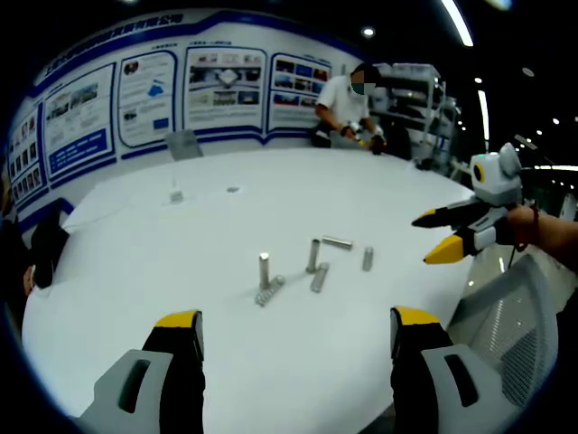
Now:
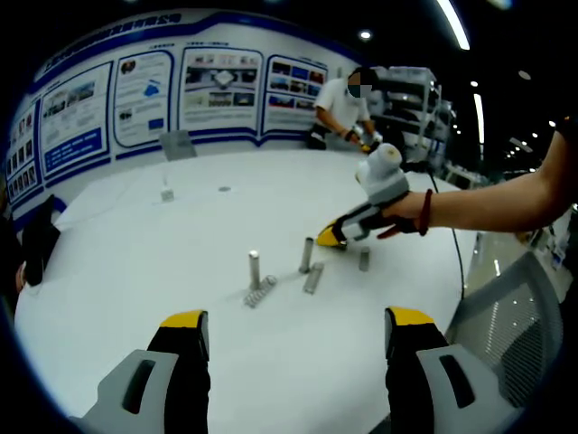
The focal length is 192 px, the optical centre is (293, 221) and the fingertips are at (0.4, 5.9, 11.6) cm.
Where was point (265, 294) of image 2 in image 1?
[274, 294]
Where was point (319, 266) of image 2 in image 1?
[325, 266]
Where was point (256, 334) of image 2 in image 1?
[265, 332]
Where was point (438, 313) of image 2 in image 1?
[440, 311]
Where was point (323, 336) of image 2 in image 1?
[329, 333]
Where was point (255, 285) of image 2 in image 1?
[264, 285]
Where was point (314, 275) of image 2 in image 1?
[320, 274]
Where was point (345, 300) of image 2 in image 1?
[350, 299]
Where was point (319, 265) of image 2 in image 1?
[325, 265]
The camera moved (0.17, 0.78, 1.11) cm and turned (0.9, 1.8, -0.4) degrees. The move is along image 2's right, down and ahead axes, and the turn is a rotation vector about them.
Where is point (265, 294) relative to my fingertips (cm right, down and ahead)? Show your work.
In image 1: (274, 294)
Lens distortion: small
With the camera's turn undone = (274, 294) rotated by (-0.9, -1.8, 0.4) degrees = (267, 298)
Parallax in y = 298 - 294 = 4 px, too small to triangulate
Depth ≈ 23.5 cm
Right of the camera ≈ -3.7 cm
Down from the camera ≈ 9.6 cm
From the fingertips = (right, down, depth) - fingertips = (-3.7, 9.6, 23.5) - (0.4, 5.9, 11.6) = (-4.1, 3.7, 11.9) cm
If I closed now, would that point be between the fingertips? no
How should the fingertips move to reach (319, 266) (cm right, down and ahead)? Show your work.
In image 1: (325, 266)
Lens distortion: small
With the camera's turn undone = (325, 266) rotated by (-0.9, -1.8, 0.4) degrees = (319, 269)
Parallax in y = 269 - 266 = 3 px, too small to triangulate
Depth ≈ 28.0 cm
Right of the camera ≈ 3.9 cm
Down from the camera ≈ 6.7 cm
From the fingertips = (right, down, depth) - fingertips = (3.9, 6.7, 28.0) - (0.4, 5.9, 11.6) = (3.5, 0.8, 16.4) cm
If I closed now, would that point be between the fingertips? no
